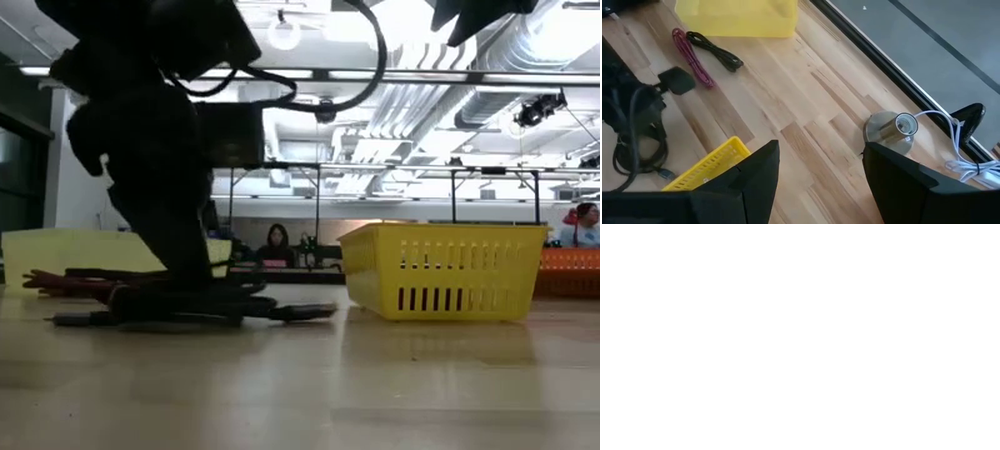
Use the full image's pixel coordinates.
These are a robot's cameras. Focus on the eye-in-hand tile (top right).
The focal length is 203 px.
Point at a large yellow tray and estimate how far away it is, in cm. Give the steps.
Position in the image: (736, 15)
Edges: (680, 18), (797, 18)
Apparent span = 797 − 680 = 117 px
Real span ≈ 25.2 cm
Distance = focal length × real span / apparent span = 203 × 25.2 / 117 = 43.7 cm
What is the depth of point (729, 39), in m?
0.484
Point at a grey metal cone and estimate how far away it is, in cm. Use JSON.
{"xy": [891, 127], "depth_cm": 36.3}
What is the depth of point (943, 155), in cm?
41.3
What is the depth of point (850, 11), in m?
1.777
